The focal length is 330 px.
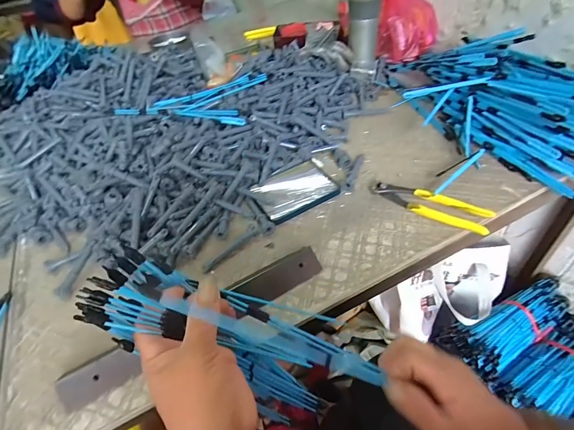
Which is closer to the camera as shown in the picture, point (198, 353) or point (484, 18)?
point (198, 353)

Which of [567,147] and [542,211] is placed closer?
[567,147]

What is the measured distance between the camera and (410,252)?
17.48 inches

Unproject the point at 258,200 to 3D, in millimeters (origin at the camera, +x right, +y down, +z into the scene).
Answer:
(-45, -22, 530)

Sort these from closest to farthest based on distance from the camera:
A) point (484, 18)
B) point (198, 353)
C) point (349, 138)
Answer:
point (198, 353), point (349, 138), point (484, 18)

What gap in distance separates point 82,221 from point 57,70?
597 mm

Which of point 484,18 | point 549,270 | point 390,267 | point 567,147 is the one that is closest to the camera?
point 390,267

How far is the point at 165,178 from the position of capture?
526 mm

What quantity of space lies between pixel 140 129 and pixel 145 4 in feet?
3.067

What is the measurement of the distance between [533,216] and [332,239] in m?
0.608

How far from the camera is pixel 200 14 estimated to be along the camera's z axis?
142.4 centimetres

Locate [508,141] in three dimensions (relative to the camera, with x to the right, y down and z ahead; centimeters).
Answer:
(35.4, -11.7, 53.3)

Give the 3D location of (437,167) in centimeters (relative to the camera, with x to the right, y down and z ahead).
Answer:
(24.7, -7.9, 55.1)

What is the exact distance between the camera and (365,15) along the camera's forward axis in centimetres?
72.2

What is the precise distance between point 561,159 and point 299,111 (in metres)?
0.435

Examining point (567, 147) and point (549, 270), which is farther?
point (549, 270)

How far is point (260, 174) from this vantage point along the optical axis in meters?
0.557

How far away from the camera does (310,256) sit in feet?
1.432

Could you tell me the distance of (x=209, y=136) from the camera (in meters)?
0.609

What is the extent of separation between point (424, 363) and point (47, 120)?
2.676 feet

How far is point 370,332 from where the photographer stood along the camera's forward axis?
935 millimetres

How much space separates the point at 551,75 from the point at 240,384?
2.065ft

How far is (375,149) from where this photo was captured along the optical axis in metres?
0.606
